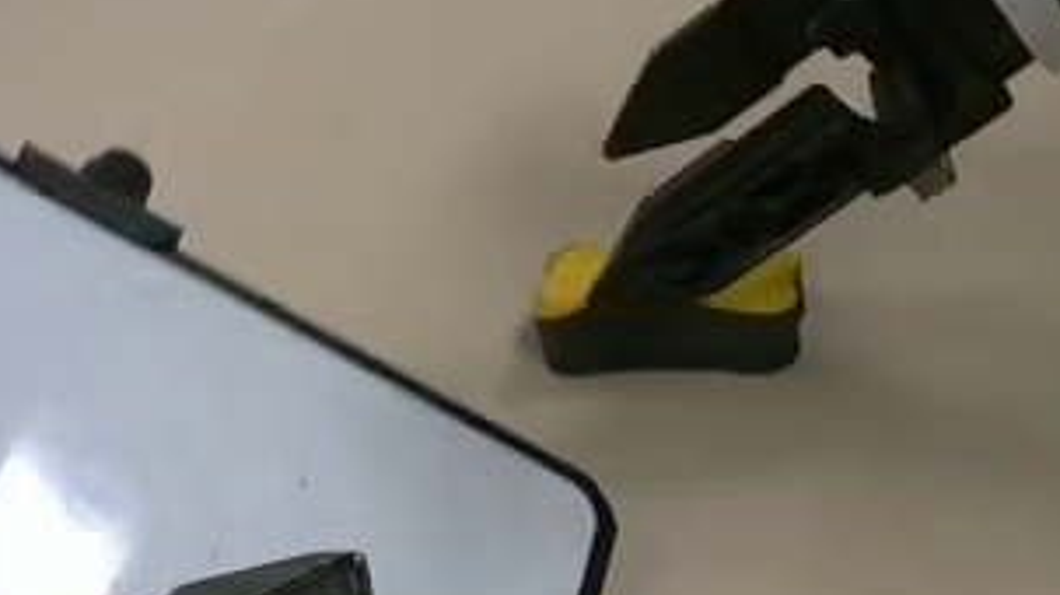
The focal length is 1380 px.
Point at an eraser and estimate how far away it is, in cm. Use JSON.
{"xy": [746, 327], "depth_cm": 33.7}
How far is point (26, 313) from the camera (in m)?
0.250
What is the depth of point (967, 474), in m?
0.311
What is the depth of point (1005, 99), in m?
0.292
